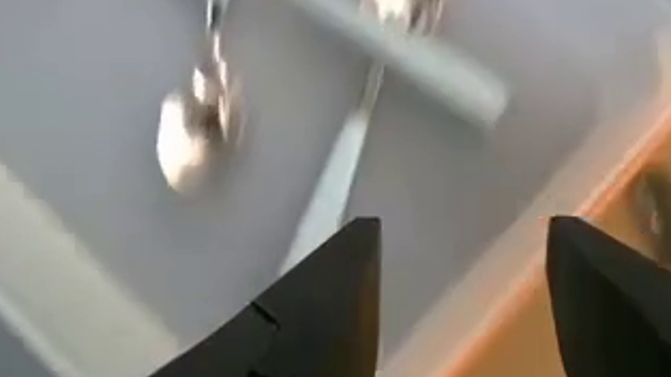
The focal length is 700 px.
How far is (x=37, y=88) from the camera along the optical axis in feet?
0.87

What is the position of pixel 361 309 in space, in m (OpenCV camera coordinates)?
(0.003, 0.014, 0.083)

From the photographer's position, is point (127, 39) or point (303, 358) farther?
point (127, 39)

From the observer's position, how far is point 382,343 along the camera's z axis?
24.1 cm

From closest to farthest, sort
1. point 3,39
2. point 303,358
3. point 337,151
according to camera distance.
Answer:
point 303,358 → point 337,151 → point 3,39

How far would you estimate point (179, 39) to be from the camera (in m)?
0.26

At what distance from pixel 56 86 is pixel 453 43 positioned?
0.15 m

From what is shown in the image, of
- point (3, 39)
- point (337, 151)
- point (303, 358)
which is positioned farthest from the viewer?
point (3, 39)

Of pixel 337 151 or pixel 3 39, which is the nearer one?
pixel 337 151

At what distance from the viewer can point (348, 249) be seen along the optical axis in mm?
91

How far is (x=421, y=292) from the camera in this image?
24.2 cm

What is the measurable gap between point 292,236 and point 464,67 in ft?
0.28

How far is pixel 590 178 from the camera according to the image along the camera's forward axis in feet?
0.74

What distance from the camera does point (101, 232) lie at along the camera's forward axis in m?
0.25

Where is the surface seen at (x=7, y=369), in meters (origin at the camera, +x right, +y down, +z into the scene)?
(-0.109, 0.060, 0.250)

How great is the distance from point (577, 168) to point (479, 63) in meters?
0.05

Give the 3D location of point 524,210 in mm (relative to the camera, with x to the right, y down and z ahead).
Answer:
(68, 8, 243)

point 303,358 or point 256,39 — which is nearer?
point 303,358

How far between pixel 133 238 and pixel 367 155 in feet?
0.28

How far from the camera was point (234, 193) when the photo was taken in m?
0.25

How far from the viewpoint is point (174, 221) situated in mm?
252

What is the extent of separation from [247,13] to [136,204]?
8.0cm

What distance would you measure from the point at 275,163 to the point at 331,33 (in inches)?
2.08
